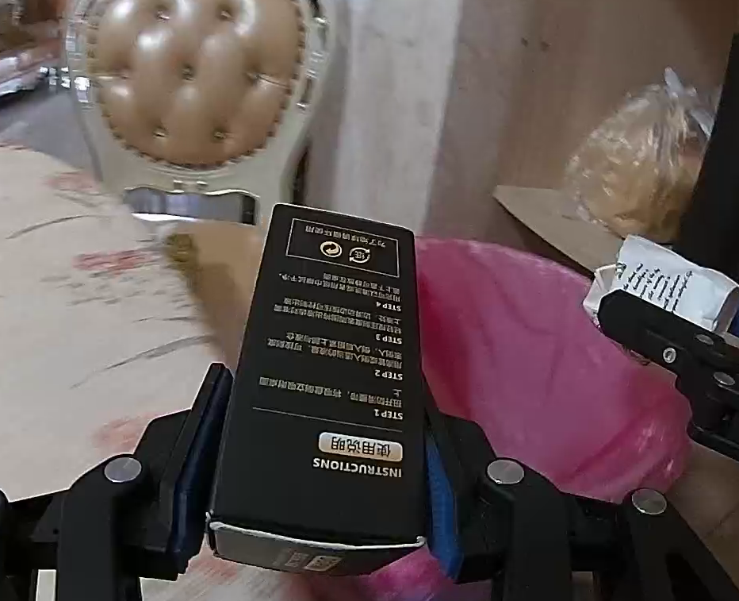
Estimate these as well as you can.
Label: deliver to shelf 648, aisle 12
Which object has the greater depth, the spot at <181, 487> or the trash bin at pixel <536, 370>?
Answer: The trash bin at pixel <536, 370>
Judging by depth only, is the spot at <584, 290> nearer to the viewer than the spot at <580, 534>? (Y/N)
Answer: N
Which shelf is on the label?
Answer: Shelf 648
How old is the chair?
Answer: I can't tell the chair's age from a photo.
What's the depth of the spot at <5, 117> in this frame?
Answer: 298.5 centimeters
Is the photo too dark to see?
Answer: No
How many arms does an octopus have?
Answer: An octopus has eight arms.
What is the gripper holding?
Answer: A black box with printed instructions
